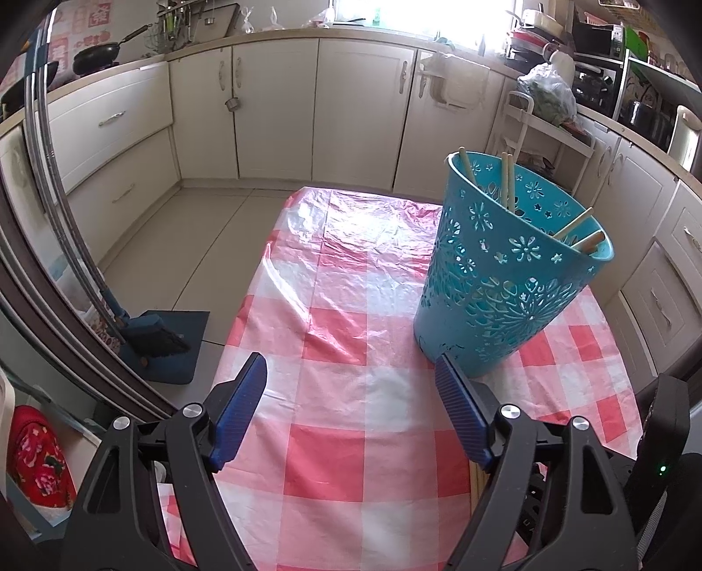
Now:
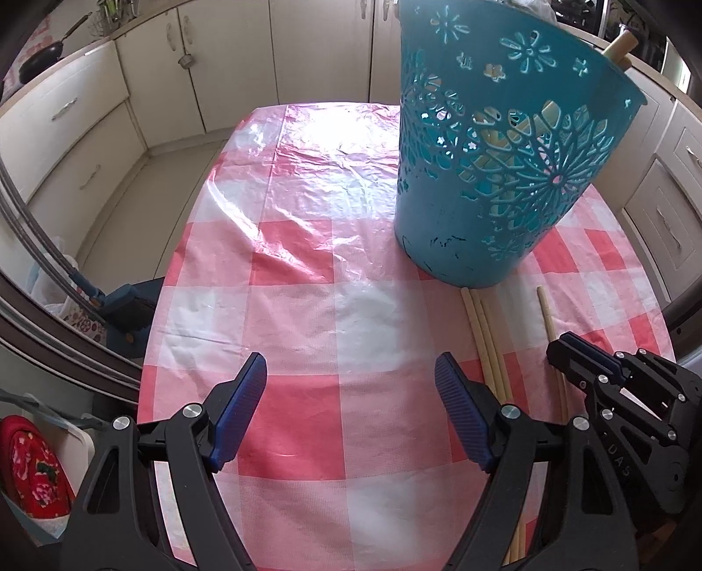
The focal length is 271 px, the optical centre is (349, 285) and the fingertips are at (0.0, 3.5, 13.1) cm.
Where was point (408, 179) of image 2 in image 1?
[431, 301]
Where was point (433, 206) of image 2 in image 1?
[445, 323]
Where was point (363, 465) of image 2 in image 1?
[375, 494]
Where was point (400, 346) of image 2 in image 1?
[409, 415]
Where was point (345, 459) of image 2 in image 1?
[364, 488]
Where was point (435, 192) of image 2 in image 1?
[448, 316]
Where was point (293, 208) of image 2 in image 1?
[337, 299]
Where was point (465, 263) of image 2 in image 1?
[462, 362]
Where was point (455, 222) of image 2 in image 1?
[458, 336]
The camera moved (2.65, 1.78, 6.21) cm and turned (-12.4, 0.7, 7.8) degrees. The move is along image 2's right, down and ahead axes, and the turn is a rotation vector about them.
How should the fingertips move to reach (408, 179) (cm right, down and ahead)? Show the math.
In image 1: (431, 301)
Lens distortion: too large to triangulate
Depth by eye ~ 13.8 cm
Right of the camera ~ 3.3 cm
Down from the camera ~ -5.8 cm
From the fingertips = (right, down, depth) - fingertips = (3.3, -5.8, 13.8) - (0.0, 3.5, 13.1) = (3.3, -9.3, 0.7) cm
Between the fingers? no
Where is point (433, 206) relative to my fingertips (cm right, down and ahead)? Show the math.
In image 1: (445, 323)
Lens distortion: too large to triangulate
Depth by eye ~ 13.0 cm
Right of the camera ~ 4.3 cm
Down from the camera ~ -4.0 cm
From the fingertips = (right, down, depth) - fingertips = (4.3, -4.0, 13.0) - (0.0, 3.5, 13.1) = (4.3, -7.5, -0.1) cm
Between the fingers? no
